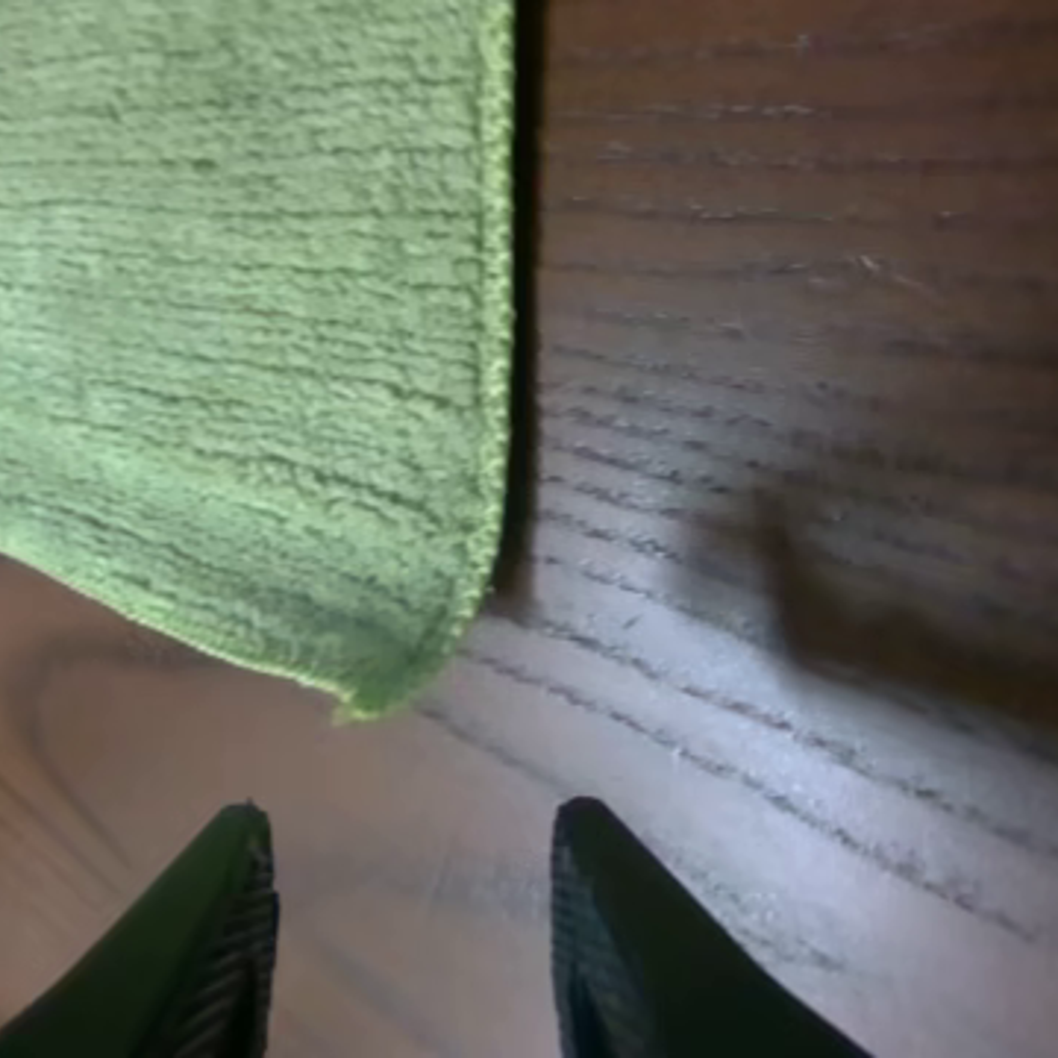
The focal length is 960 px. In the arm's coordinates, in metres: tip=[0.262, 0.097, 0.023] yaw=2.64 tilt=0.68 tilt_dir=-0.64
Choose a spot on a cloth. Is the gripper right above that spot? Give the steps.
Cloth: pixel (86, 245)
Where the gripper would land: (592, 714)
Gap right in the picture ~ -0.101 m
Gap up in the picture ~ 0.054 m
Picture right, in the arm's axes = (cos(yaw), sin(yaw)) = (cos(2.64), sin(2.64)) = (-0.877, 0.481)
Picture up, in the arm's axes = (-sin(yaw), cos(yaw)) = (-0.481, -0.877)
Move = gap right * picture right + gap up * picture up = -0.101 * (-0.877, 0.481) + 0.054 * (-0.481, -0.877) = (0.063, -0.096) m
New position = tip + move = (0.262, 0.097) + (0.063, -0.096) = (0.325, 0.001) m
Distance to move = sqrt(0.063**2 + (-0.096)**2) = 0.115 m
Lined up (within 0.02 m)? 0.115 >= 0.02, so no
